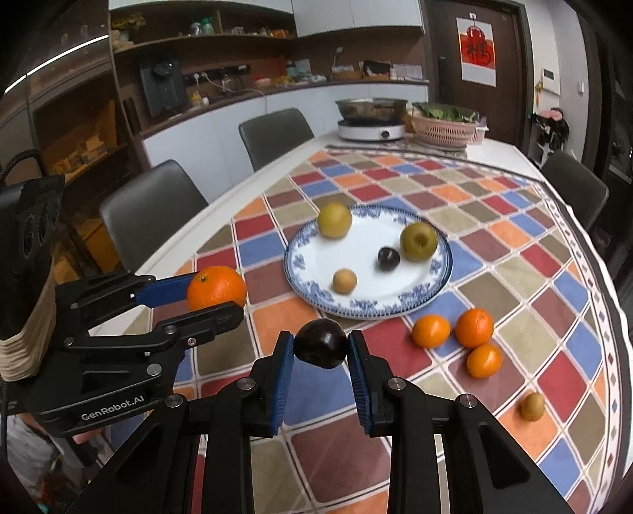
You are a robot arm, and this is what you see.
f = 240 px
the point at column 416, row 212 distance to camera (cm)	37.9
dark plum visible	YES
steel pot position in the image	column 371, row 109
dist the point at column 380, row 468 to the blue-rimmed plate located at column 434, row 289 (cm)	18.5
the small tan fruit located at column 345, row 281 camera distance (cm)	26.0
